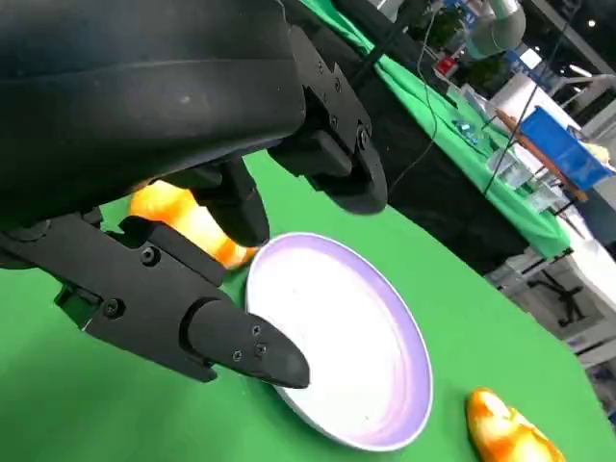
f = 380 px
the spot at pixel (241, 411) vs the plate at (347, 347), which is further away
The plate at (347, 347) is further away.
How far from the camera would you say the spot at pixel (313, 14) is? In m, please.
About 0.806 m from the camera.
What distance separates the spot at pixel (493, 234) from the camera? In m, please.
Its depth is about 0.948 m.
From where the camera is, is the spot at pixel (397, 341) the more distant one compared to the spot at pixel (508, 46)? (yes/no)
no
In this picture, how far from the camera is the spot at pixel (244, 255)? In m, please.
0.305 m from the camera.
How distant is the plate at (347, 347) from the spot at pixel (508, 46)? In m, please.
They're about 1.466 m apart.
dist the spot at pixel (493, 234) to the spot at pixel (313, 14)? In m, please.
Looks like 0.669 m.
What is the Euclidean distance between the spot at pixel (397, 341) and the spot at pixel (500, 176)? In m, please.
About 0.702 m, straight-line.
